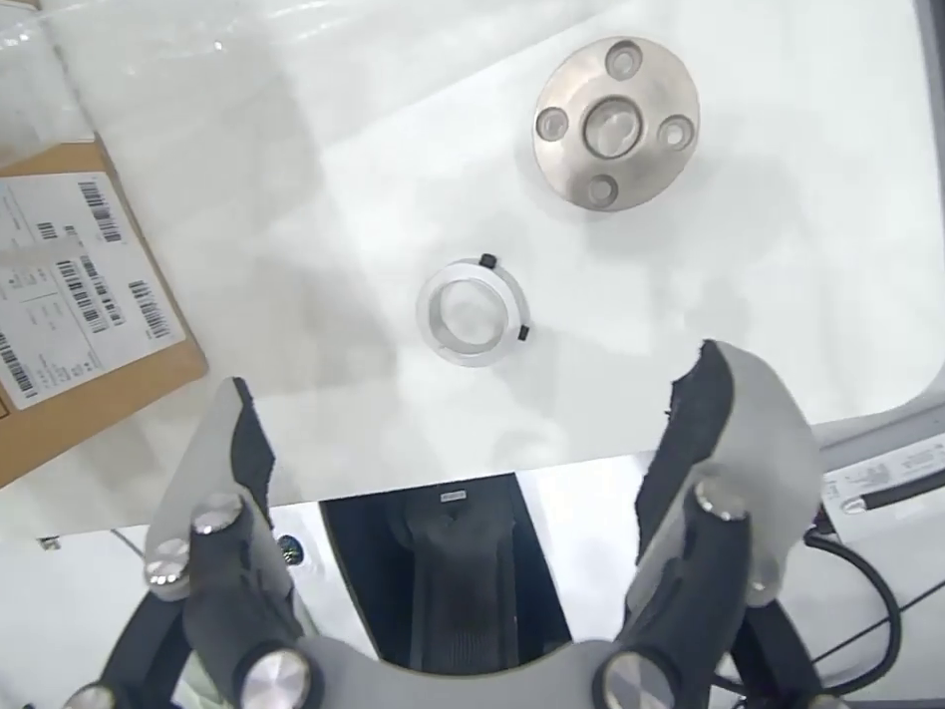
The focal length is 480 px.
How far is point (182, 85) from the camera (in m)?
0.23
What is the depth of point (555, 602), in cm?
57.1
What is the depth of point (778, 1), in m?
0.15
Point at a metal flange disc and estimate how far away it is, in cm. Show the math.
Position in the image: (617, 124)
Endpoints: (553, 187), (679, 60)
Span in the image = √((679 - 553)² + (187 - 60)²) = 179 px
Real span ≈ 5.7 cm
Distance = focal length × real span / span in the image = 480 × 5.7 / 179 = 15.3 cm
